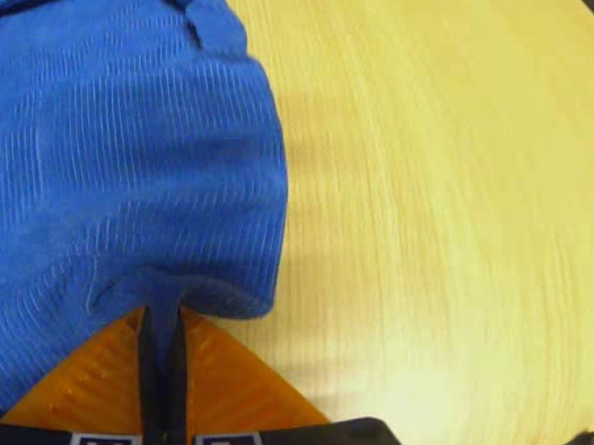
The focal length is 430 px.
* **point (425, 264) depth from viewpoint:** 199 mm
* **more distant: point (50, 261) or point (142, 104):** point (142, 104)
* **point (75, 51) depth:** 212 mm
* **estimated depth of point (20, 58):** 206 mm
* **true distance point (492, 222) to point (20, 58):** 306 mm
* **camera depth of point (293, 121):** 221 mm
